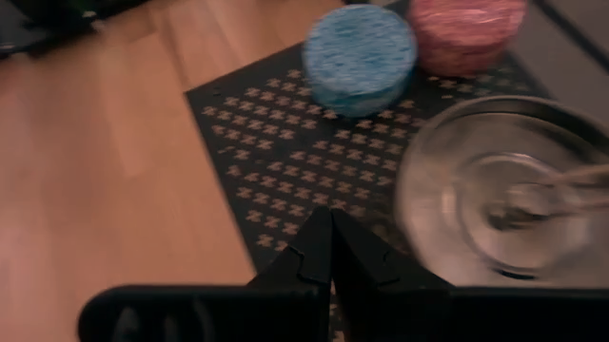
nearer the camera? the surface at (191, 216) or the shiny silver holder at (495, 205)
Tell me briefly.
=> It looks like the shiny silver holder at (495, 205) is nearer.
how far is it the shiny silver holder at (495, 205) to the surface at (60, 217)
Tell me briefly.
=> 0.408 m
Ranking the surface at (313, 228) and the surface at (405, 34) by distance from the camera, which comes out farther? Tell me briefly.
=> the surface at (405, 34)
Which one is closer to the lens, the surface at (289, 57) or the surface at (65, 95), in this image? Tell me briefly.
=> The surface at (289, 57) is closer to the camera.
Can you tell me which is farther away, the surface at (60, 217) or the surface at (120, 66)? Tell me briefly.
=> The surface at (120, 66).
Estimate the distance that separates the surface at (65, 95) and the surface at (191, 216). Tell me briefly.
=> My estimate is 0.242 m.
